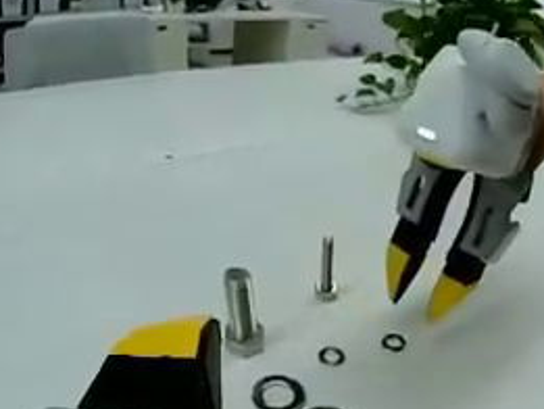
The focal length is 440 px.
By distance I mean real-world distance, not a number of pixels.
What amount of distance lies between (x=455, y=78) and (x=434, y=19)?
0.77 m

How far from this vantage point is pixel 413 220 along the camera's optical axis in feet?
0.98

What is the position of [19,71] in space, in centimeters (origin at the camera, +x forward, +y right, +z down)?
(105.0, -72.4, -31.9)

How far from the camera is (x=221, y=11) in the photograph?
319.0cm

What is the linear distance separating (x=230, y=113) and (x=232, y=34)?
2.69 m

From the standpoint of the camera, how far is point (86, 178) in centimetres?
57.2

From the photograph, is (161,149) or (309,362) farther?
(161,149)

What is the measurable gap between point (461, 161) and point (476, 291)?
0.21m

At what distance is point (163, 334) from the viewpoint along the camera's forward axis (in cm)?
10.8

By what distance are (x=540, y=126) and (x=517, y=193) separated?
0.04 metres

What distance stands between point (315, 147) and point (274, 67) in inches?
26.90

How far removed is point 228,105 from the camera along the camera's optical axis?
904 millimetres

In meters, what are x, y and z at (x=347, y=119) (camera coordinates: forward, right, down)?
(0.843, 0.146, -0.165)

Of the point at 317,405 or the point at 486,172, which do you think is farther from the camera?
the point at 317,405

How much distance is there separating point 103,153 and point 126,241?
25.6 centimetres

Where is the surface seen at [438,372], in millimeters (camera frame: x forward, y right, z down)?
(294, 114, 128)

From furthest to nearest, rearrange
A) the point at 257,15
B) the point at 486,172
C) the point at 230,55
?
the point at 230,55 > the point at 257,15 > the point at 486,172

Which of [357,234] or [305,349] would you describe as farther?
[357,234]

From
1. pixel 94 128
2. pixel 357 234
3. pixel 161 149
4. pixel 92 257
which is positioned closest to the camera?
pixel 92 257

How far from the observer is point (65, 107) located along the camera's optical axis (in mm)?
866

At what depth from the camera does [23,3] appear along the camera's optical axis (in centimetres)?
375.4

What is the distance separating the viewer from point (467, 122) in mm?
201

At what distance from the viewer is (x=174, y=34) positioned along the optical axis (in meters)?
2.24
